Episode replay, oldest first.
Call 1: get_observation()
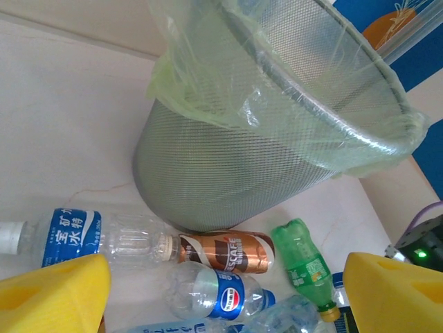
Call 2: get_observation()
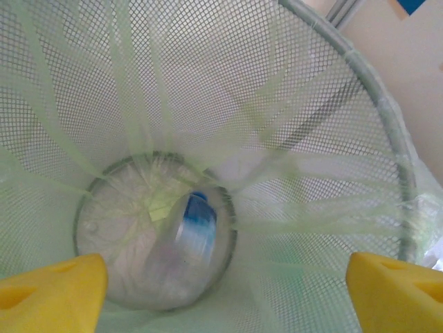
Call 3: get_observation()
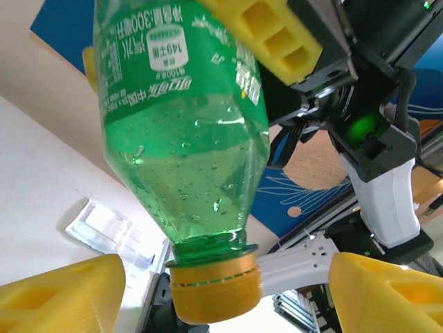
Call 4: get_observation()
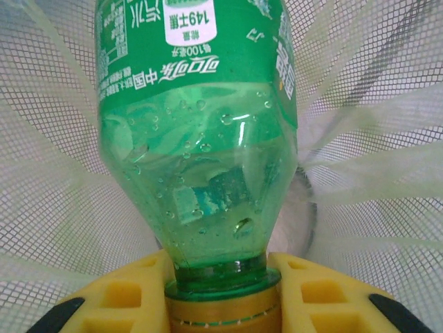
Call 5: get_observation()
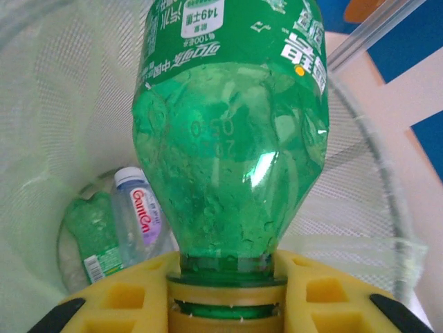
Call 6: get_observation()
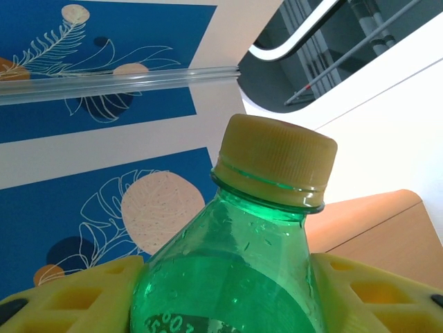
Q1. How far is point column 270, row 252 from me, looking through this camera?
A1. 0.073 m

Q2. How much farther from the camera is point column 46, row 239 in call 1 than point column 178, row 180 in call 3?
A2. 0.179 m

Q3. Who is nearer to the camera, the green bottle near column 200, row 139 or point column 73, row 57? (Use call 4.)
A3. the green bottle near column 200, row 139

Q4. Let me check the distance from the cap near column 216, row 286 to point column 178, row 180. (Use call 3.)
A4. 0.032 m

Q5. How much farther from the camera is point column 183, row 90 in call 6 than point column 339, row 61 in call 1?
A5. 0.487 m

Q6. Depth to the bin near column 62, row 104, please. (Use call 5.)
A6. 0.179 m

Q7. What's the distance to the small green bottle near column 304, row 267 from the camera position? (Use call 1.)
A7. 0.421 m

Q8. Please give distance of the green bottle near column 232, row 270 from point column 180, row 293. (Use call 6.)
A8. 0.014 m

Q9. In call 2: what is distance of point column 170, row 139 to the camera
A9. 0.357 m

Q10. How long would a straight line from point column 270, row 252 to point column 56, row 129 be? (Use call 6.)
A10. 0.778 m

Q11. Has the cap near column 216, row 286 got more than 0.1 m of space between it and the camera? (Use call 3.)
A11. no

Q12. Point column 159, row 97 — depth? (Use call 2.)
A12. 0.286 m

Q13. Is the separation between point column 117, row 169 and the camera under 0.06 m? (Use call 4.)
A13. no

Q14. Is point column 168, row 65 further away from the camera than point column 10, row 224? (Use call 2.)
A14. yes

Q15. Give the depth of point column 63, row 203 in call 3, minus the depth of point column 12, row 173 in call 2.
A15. 0.305 m

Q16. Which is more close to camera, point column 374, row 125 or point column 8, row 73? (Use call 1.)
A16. point column 374, row 125

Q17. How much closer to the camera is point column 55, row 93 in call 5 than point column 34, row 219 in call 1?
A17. 0.142 m

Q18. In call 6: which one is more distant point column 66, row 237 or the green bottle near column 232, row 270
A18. point column 66, row 237

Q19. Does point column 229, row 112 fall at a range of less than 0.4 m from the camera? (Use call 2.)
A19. yes

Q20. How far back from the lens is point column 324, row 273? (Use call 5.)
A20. 0.074 m

